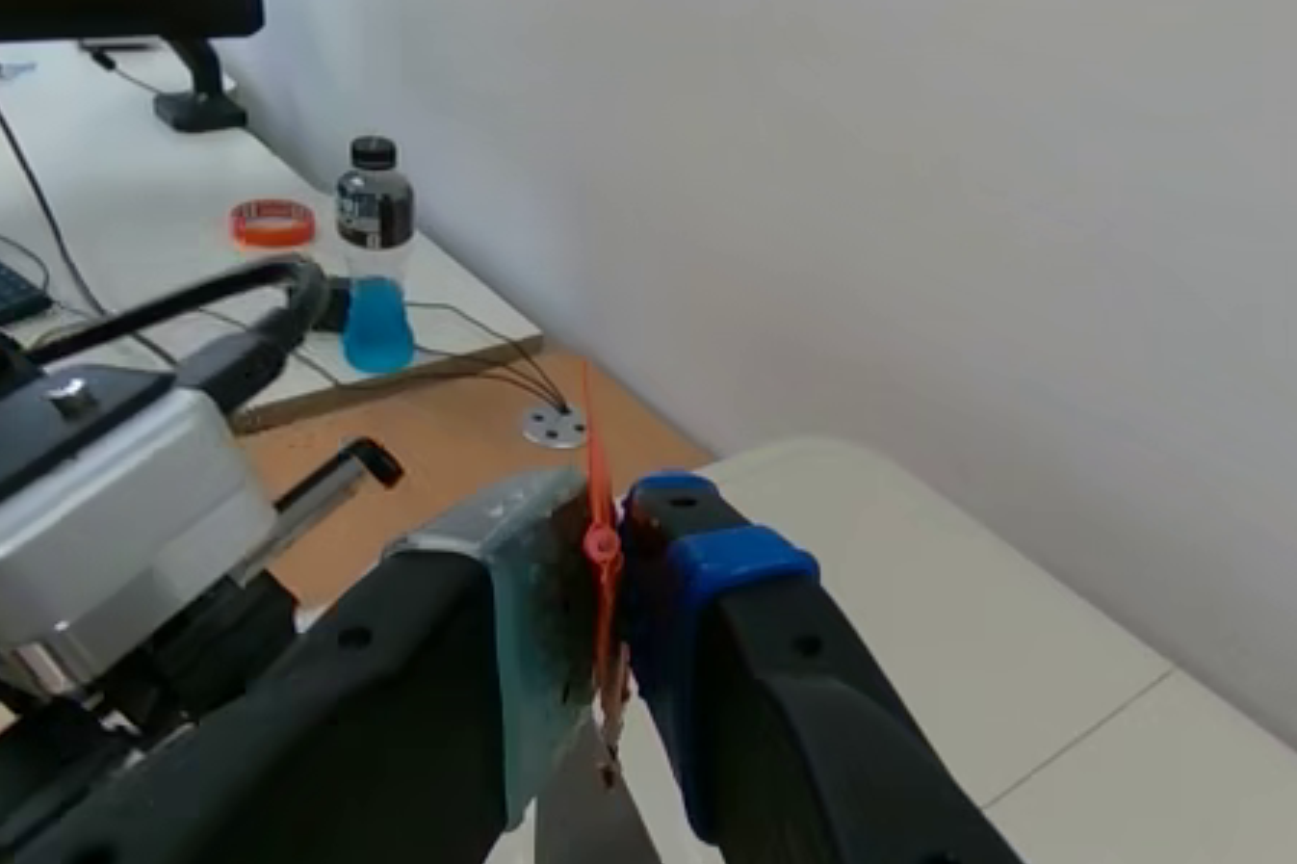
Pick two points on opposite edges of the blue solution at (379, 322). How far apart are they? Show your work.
Real size ~ 9.5 cm
Edge pixels: (379, 278), (379, 374)
Size in the image = 374 - 278 = 96 px
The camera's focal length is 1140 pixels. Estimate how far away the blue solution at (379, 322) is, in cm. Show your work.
Depth = focal length * real size / size in the image = 1140 * 9.5 / 96 = 112.8 cm
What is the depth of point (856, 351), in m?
0.917
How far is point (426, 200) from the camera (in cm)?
139.0
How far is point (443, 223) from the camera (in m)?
1.376
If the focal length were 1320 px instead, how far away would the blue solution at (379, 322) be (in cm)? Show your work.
Depth = focal length * real size / size in the image = 1320 * 9.5 / 96 = 130.6 cm
